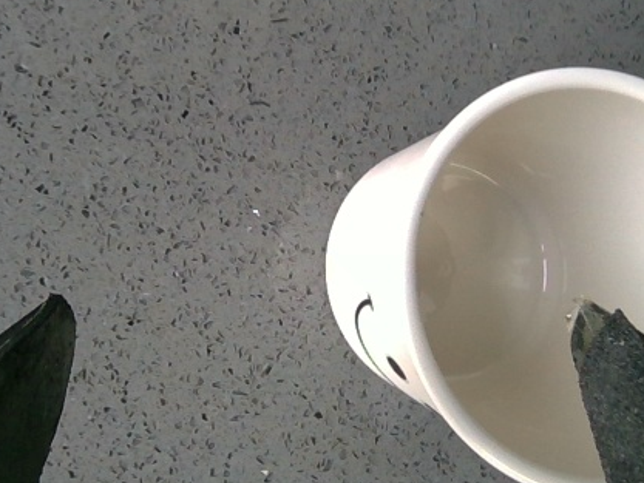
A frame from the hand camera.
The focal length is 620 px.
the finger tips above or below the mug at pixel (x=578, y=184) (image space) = below
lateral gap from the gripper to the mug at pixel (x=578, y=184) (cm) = 8 right
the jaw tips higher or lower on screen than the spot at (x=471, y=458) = higher
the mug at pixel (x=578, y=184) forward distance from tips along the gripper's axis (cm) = 8
